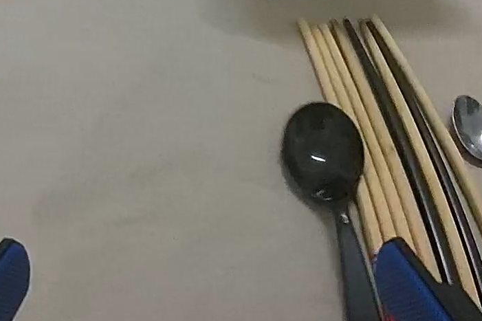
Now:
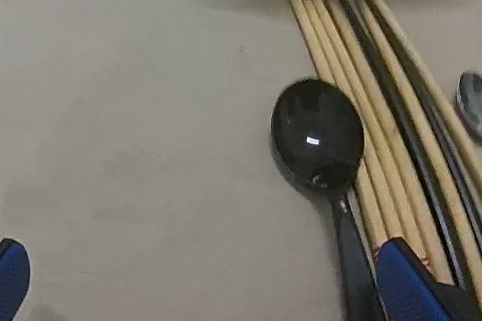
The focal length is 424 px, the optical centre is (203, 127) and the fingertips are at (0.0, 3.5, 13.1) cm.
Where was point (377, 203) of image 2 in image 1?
[376, 216]
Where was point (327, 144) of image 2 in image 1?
[331, 161]
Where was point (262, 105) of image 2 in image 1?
[272, 126]
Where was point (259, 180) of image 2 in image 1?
[268, 193]
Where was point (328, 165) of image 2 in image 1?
[332, 180]
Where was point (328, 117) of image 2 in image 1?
[332, 136]
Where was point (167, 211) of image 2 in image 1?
[181, 221]
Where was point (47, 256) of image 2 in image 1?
[63, 263]
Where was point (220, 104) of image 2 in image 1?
[233, 124]
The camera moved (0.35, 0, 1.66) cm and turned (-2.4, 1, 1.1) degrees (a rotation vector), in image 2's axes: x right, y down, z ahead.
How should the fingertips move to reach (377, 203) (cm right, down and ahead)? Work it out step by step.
Match in image 1: (376, 216)
Lens distortion: too large to triangulate
Depth ≈ 14.6 cm
Right of the camera ≈ 6.5 cm
Down from the camera ≈ 2.8 cm
Offset = (right, down, depth) − fingertips = (6.5, 2.8, 14.6) − (0.0, 3.5, 13.1) = (6.5, -0.7, 1.5) cm
Would the fingertips close on that exact spot? no
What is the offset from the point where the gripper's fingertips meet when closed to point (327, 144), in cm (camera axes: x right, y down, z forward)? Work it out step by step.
Match in image 1: (331, 161)
Lens distortion: small
Without the rotation = (331, 161) rotated by (2.4, -1, -1.1) degrees = (323, 141)
Disparity in x = 323 − 327 = -4 px, too small to triangulate
Depth ≈ 14.8 cm
Right of the camera ≈ 4.5 cm
Down from the camera ≈ 0.6 cm
Offset = (right, down, depth) − fingertips = (4.5, 0.6, 14.8) − (0.0, 3.5, 13.1) = (4.5, -2.9, 1.7) cm
Would the fingertips close on that exact spot? no
